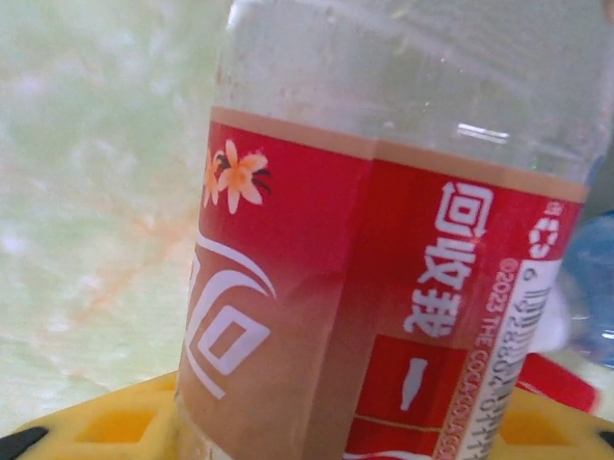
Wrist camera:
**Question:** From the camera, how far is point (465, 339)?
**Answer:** Around 5.0 cm

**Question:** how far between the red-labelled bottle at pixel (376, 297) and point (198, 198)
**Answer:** Around 13.1 cm

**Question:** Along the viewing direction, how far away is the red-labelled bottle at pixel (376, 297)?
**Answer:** Around 5.0 cm

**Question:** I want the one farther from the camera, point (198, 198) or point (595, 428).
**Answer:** Point (198, 198)

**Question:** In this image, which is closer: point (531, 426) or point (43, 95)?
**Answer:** Point (531, 426)

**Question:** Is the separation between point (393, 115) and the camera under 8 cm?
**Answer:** Yes

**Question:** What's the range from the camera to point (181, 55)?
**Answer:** Around 16.3 cm

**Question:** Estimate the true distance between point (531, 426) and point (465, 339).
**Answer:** Around 3.3 cm

